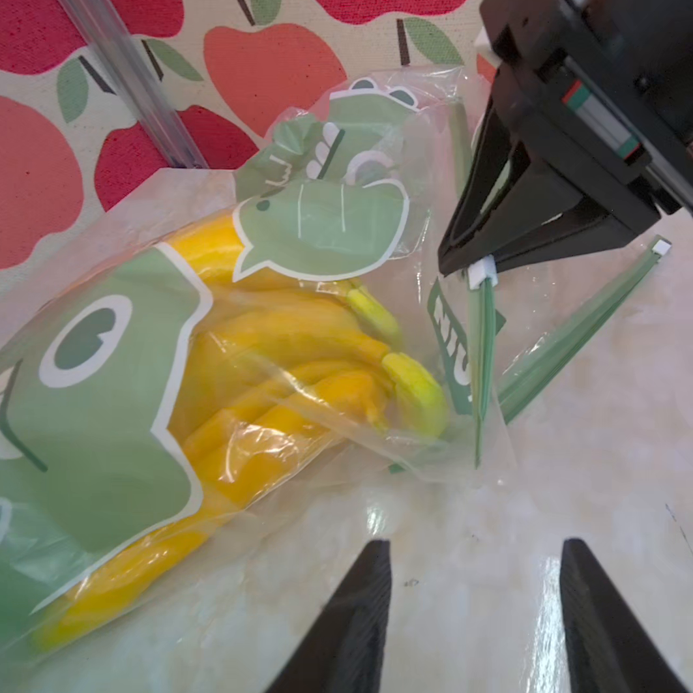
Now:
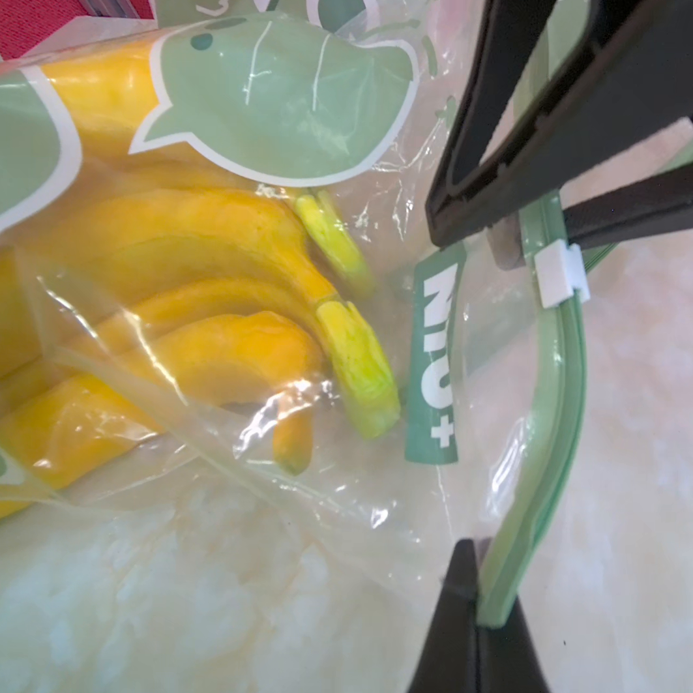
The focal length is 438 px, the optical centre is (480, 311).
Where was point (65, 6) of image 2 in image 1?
[151, 159]
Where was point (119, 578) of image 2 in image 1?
[202, 631]
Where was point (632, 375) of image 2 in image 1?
[598, 459]
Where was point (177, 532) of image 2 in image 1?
[246, 594]
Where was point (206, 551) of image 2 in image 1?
[269, 608]
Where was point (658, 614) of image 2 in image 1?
hidden
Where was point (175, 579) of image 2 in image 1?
[245, 631]
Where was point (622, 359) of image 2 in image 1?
[590, 446]
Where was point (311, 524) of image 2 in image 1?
hidden
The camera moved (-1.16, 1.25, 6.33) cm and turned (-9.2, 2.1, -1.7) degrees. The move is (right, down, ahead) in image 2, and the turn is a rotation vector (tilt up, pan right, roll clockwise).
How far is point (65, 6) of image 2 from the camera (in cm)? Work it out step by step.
Match in image 1: (151, 159)
Lens distortion: small, but non-square pixels can throw off triangulation
Depth ≈ 46.4 cm
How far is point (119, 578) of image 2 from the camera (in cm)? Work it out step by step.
Match in image 1: (202, 631)
Lens distortion: small, but non-square pixels can throw off triangulation
Depth ≈ 16.3 cm
